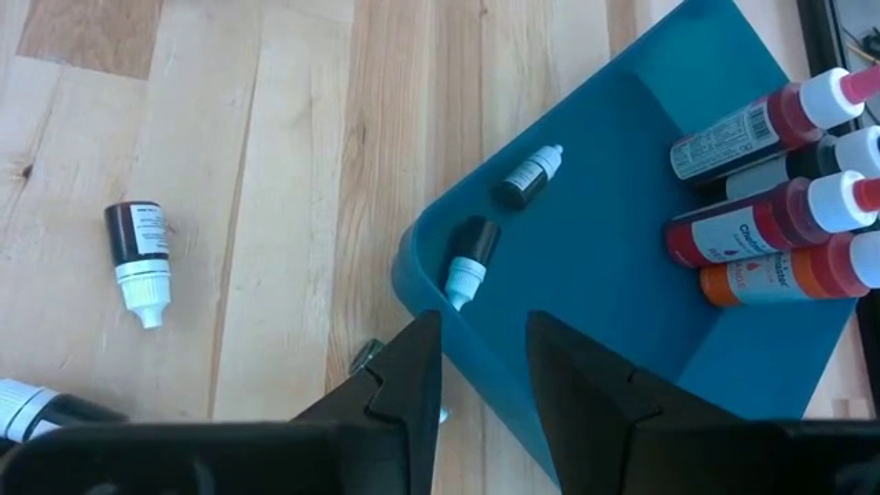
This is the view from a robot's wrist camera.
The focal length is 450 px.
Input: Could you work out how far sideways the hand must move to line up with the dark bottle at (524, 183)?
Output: Roughly 32 mm right for the dark bottle at (524, 183).
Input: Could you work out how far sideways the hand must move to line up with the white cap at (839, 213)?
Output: Roughly 172 mm right for the white cap at (839, 213).
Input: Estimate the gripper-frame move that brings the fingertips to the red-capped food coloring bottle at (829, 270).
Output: The hand-frame displacement from the fingertips to the red-capped food coloring bottle at (829, 270) is 183 mm right, 32 mm down and 108 mm forward.
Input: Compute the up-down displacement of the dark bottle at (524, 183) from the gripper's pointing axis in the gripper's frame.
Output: 7 mm up relative to the gripper axis.
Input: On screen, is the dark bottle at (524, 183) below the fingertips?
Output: No.
